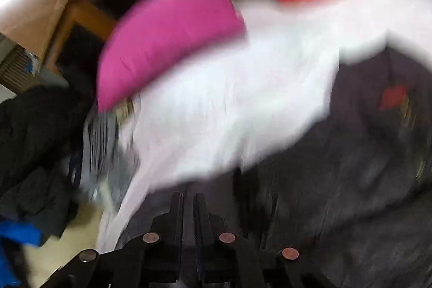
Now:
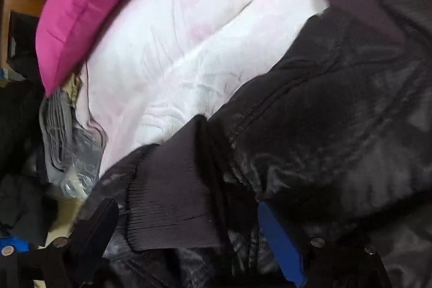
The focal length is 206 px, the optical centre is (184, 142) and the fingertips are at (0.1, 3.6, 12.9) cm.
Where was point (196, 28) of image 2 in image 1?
[241, 99]
